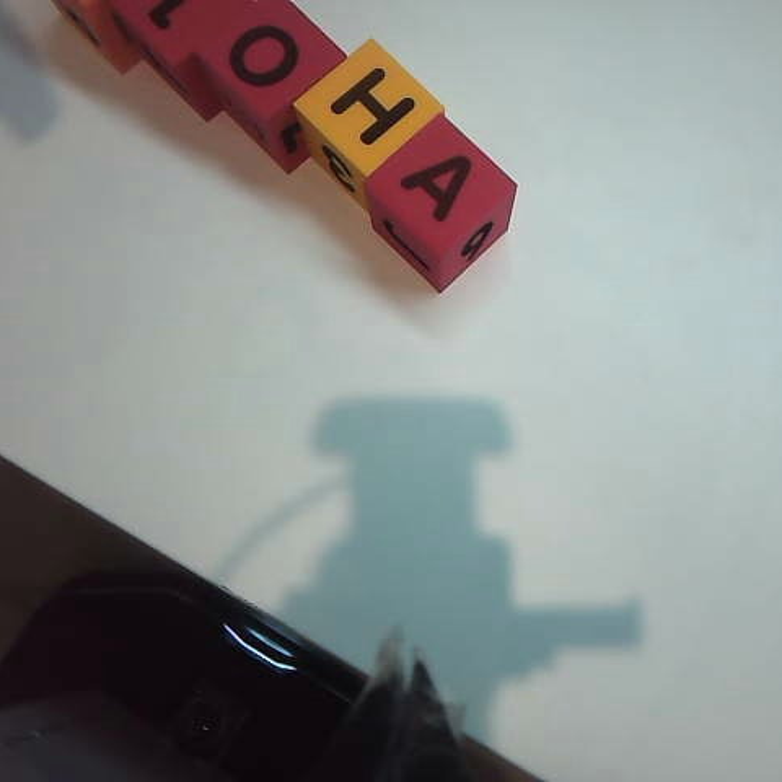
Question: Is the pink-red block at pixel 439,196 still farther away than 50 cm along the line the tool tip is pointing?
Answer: No.

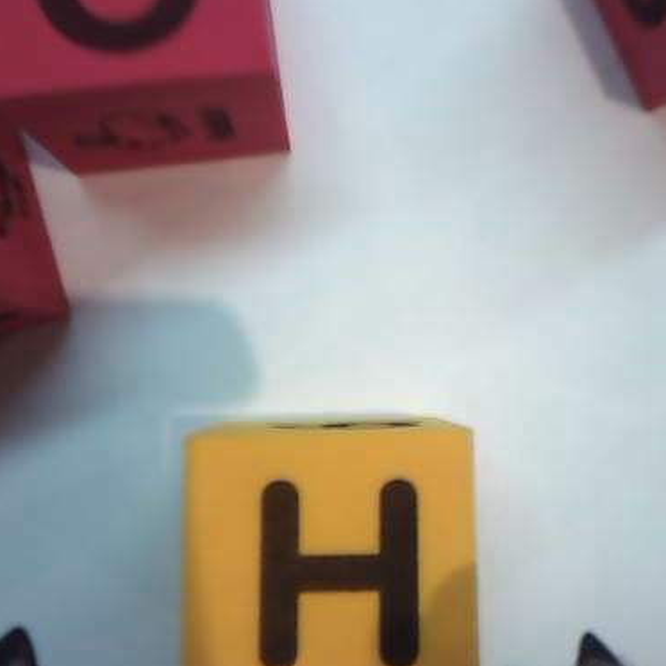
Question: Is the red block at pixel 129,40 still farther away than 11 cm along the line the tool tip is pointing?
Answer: No.

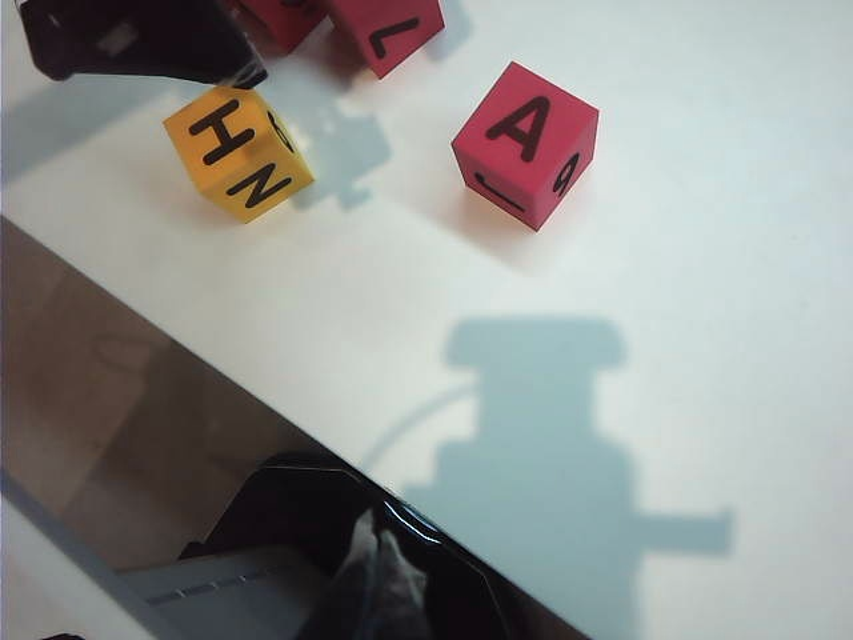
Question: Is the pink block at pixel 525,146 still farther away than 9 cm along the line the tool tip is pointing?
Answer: Yes.

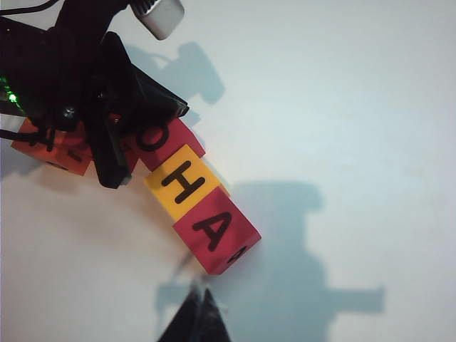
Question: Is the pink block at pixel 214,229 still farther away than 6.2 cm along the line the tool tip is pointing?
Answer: Yes.

